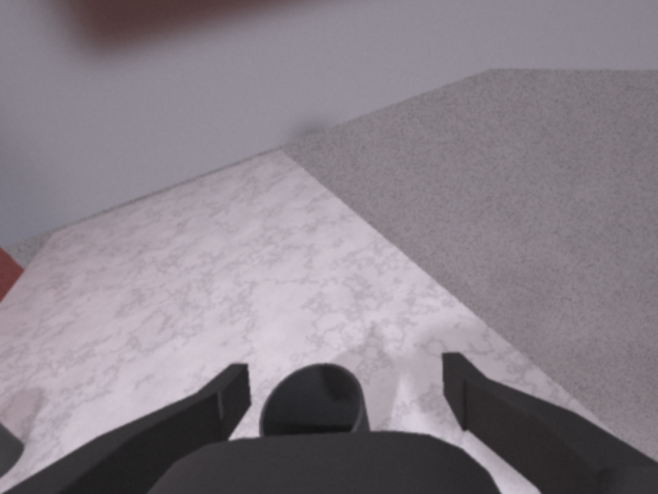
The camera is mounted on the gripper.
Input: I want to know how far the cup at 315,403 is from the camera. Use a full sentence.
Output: The cup at 315,403 has a depth from the camera of 28.8 centimetres.
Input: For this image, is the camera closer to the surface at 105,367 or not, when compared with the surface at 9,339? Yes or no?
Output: Yes
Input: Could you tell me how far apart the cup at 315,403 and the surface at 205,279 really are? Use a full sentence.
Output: The distance from the cup at 315,403 to the surface at 205,279 is 43.8 centimetres.
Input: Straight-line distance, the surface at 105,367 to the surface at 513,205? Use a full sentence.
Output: The surface at 105,367 and the surface at 513,205 sit about 214.7 centimetres from each other.
